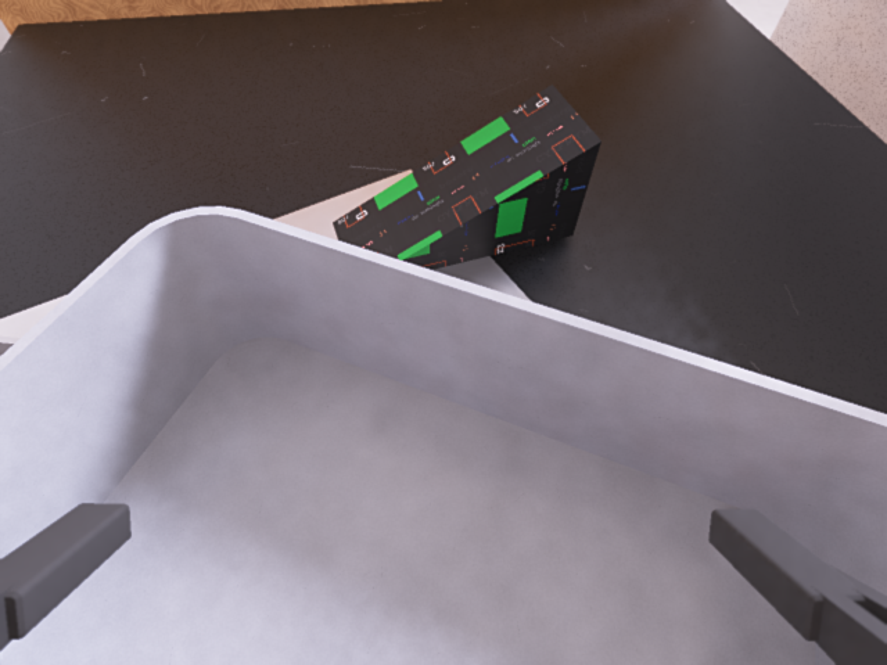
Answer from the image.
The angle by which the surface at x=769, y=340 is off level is 0°.
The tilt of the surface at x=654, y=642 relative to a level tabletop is 0°.
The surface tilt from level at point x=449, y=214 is 26°.
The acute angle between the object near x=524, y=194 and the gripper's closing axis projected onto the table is 19°.
